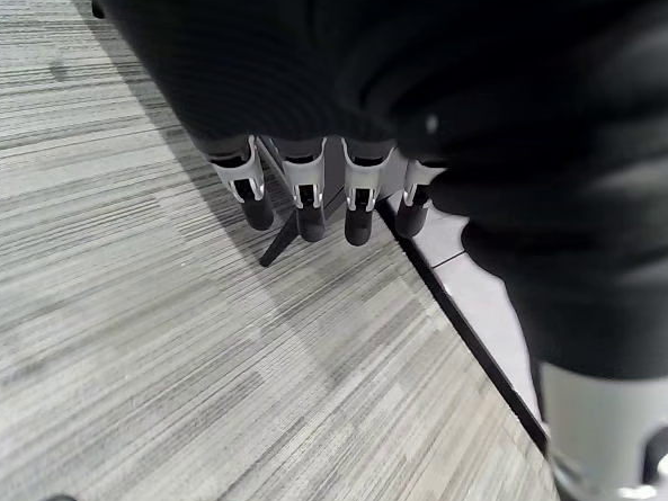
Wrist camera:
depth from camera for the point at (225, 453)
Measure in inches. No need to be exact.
about 23 inches
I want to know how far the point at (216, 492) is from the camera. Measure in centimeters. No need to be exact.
about 56 centimeters
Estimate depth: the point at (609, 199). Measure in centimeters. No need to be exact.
about 5 centimeters
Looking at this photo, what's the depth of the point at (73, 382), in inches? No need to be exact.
about 21 inches
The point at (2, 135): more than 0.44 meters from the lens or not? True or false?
true
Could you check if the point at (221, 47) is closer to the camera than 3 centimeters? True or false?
false
